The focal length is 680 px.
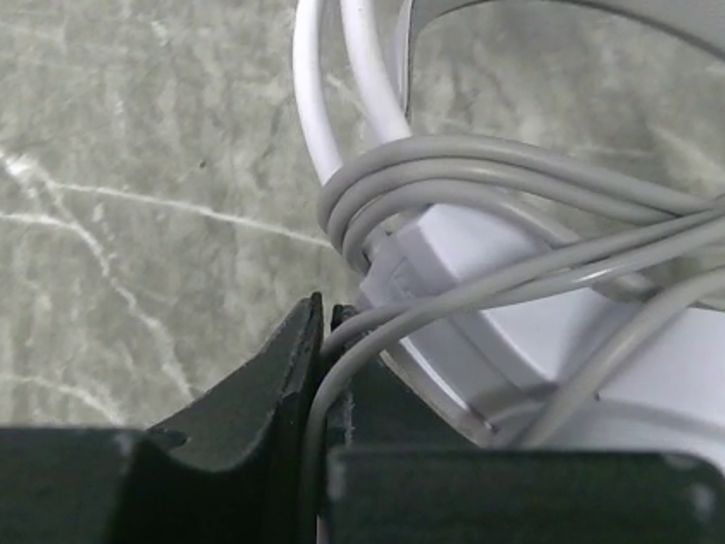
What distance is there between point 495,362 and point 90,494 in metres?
0.083

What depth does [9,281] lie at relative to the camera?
13.12 inches

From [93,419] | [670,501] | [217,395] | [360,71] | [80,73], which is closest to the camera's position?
[670,501]

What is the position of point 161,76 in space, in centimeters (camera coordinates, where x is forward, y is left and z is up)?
(35.0, 10.6, 10.3)

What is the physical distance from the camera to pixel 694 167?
11.78 inches

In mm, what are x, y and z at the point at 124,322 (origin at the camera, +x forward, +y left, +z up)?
(319, 113, -24)

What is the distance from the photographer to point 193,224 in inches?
12.85

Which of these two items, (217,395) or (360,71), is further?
(360,71)

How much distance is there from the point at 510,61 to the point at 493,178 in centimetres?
23.7

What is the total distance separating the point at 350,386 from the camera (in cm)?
9.8

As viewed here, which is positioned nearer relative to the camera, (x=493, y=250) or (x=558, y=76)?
(x=493, y=250)

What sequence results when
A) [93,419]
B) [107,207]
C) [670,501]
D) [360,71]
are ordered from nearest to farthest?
1. [670,501]
2. [360,71]
3. [93,419]
4. [107,207]

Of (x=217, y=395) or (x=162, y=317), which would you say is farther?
(x=162, y=317)

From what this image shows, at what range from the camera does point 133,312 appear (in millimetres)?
320

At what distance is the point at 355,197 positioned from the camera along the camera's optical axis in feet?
0.390

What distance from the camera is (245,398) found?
0.304ft

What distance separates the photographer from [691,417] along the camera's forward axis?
94mm

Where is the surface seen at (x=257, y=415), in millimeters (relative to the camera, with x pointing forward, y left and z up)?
(87, 13, -18)

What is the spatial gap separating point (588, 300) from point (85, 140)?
308 mm

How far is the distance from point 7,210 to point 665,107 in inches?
12.91

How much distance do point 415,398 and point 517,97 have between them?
0.839 ft

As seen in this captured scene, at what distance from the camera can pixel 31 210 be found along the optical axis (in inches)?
13.42

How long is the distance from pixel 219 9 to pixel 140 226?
126mm
